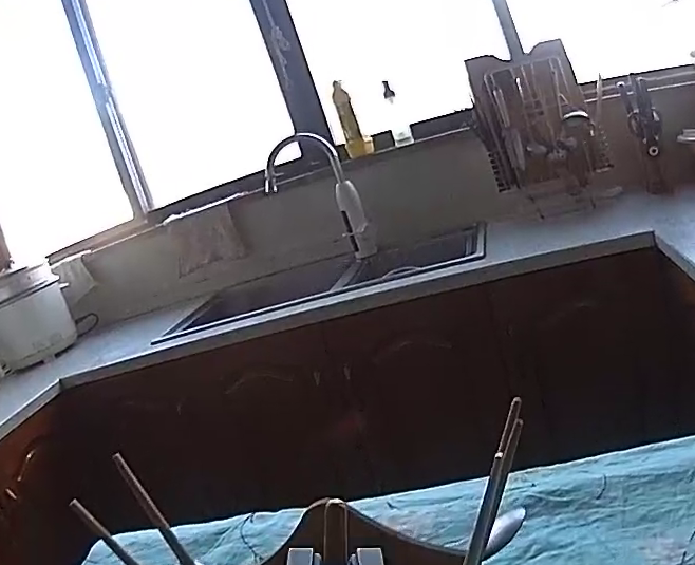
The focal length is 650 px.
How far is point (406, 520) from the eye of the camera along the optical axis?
1.764ft

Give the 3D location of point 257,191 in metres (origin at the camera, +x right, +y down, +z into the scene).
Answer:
(-0.236, -0.244, 1.709)

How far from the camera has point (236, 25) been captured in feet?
5.735

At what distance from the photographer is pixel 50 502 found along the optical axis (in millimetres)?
1269

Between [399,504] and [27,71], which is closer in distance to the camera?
[399,504]

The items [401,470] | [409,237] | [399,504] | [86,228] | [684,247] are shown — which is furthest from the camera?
[86,228]

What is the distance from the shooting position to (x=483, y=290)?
3.832ft

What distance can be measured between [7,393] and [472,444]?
112.2 centimetres

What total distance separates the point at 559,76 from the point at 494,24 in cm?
31.2

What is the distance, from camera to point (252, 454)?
53.24 inches

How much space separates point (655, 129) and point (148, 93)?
1402 mm

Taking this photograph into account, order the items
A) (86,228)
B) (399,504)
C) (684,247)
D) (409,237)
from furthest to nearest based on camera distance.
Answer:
(86,228), (409,237), (684,247), (399,504)

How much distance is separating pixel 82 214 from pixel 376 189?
3.297ft

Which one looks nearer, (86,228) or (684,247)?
(684,247)

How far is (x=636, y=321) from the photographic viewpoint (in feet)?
3.628

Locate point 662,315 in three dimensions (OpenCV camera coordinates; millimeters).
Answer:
(574, 41, 1091)

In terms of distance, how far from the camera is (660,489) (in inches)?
18.16

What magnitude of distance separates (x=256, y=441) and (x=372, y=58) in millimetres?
1053

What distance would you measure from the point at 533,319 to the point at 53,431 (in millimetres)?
1069

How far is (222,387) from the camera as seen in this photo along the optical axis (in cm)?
133.1

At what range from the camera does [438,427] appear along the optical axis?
124.2 cm

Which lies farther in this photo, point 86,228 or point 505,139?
point 86,228

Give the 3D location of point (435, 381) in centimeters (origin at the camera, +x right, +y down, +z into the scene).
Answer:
(16.9, 18.7, 122.6)
